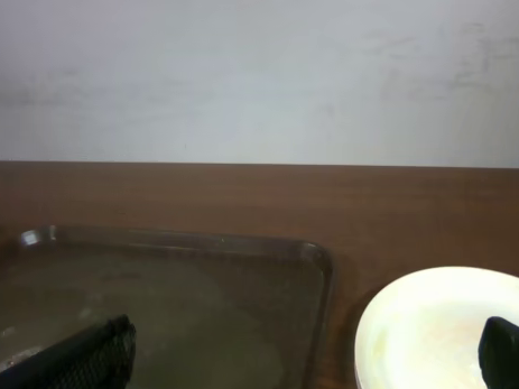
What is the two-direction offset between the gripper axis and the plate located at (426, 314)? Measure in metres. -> Right by 0.102 meters; down by 0.145 meters.
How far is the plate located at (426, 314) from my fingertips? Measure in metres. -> 0.245 meters.
